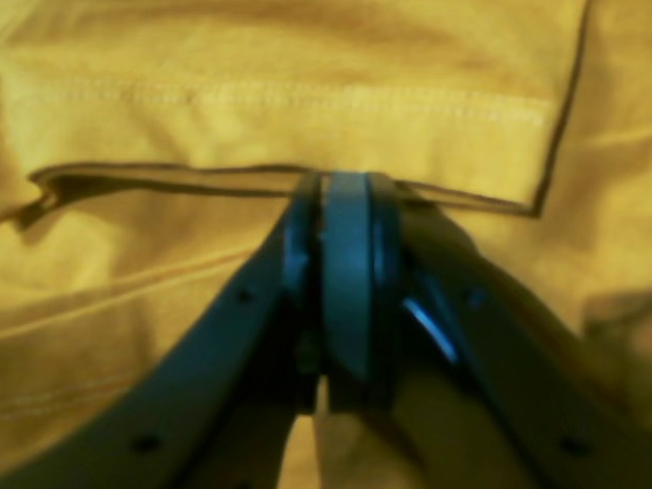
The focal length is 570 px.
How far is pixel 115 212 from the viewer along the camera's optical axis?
151 millimetres

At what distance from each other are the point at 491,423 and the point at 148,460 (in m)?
0.038

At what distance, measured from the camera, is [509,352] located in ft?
0.229

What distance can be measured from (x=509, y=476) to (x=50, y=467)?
0.149 feet

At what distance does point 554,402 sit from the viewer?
62mm

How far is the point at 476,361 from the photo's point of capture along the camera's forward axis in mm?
69

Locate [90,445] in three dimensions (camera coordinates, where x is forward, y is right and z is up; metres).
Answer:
(0.058, -0.023, -0.020)

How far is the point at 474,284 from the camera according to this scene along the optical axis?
0.272 ft

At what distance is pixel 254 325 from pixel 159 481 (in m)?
0.027

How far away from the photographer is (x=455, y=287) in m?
0.082

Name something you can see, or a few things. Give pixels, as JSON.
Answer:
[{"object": "shirt", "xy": [310, 14]}]

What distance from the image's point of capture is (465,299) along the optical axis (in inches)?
3.15

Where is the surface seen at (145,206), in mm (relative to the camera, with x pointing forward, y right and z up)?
(149, -46, 10)

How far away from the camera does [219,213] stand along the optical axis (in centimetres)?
14.4
